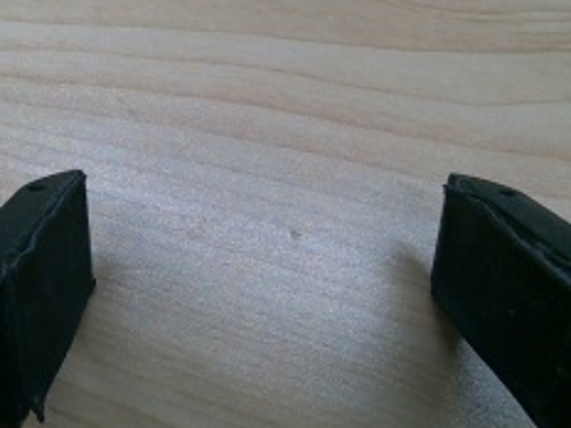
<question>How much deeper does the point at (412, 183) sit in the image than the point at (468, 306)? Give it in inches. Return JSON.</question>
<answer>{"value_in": 1.3}</answer>
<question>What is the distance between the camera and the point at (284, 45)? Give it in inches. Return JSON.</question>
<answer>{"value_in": 5.2}</answer>
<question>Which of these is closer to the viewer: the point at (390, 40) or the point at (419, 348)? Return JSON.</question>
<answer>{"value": "point at (419, 348)"}</answer>
